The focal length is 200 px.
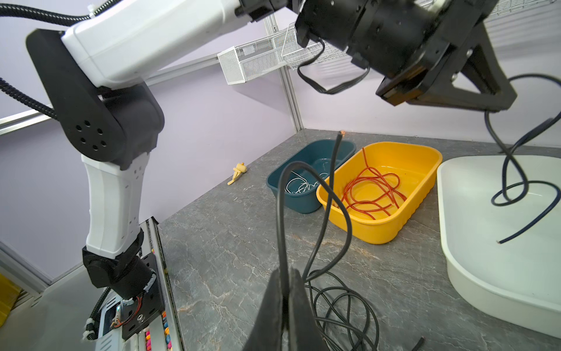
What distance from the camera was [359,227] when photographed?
0.327 metres

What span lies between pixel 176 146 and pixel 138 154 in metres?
0.470

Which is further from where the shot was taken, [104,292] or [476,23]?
[104,292]

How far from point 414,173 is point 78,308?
819 mm

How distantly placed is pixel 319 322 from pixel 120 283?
1.227 feet

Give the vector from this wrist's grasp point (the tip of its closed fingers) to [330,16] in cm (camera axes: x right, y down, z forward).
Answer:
(4.3, -17.9, 8.3)

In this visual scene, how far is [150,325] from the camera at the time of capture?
358mm

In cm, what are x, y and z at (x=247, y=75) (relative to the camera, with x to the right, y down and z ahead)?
(-12.1, -28.8, 65.0)

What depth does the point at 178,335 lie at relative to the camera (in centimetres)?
33.0

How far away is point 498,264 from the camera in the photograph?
261mm

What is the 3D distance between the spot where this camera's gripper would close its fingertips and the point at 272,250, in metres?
0.332

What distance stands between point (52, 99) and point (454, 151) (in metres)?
0.709

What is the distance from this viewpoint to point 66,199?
561 millimetres

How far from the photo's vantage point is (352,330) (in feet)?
0.825

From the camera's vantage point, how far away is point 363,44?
180mm

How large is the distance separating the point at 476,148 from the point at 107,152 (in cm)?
69.9

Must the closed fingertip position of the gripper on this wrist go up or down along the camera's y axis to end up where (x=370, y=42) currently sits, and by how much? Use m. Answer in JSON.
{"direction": "up", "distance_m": 0.157}

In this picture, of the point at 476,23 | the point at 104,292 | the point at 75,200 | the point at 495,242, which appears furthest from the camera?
the point at 75,200

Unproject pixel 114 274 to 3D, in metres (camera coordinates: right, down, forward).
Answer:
(-0.306, 0.178, 0.355)

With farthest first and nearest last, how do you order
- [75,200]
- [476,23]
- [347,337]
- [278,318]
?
[75,200], [347,337], [476,23], [278,318]

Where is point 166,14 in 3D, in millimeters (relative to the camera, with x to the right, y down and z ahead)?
(-108, -133, 181)

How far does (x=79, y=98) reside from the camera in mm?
206

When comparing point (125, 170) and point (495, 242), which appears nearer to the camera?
point (125, 170)

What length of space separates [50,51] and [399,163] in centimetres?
58.5

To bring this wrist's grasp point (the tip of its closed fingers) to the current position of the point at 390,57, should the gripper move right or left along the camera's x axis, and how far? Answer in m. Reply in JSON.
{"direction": "right", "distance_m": 0.098}

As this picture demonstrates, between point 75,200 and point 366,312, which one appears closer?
point 366,312

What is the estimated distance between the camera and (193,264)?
44.9 centimetres
